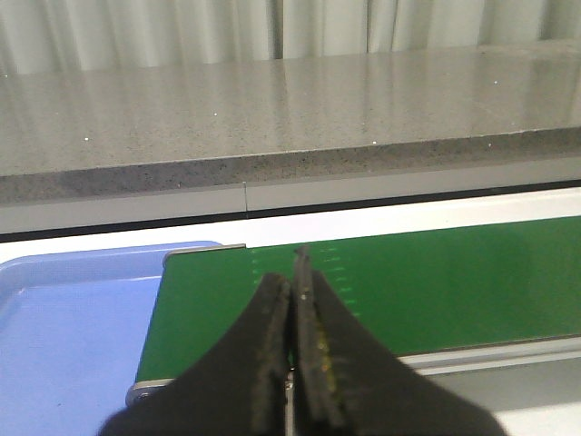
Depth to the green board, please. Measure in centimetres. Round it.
37 cm
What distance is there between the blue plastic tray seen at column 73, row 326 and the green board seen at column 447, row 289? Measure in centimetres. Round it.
36 cm
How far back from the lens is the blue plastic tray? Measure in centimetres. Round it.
45 cm
